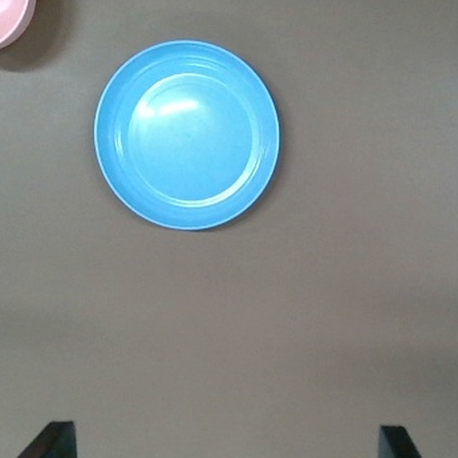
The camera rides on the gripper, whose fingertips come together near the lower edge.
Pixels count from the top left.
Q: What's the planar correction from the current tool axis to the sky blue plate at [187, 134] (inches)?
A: left: 2.8, up: 5.5
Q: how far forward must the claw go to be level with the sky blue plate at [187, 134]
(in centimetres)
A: 42.0
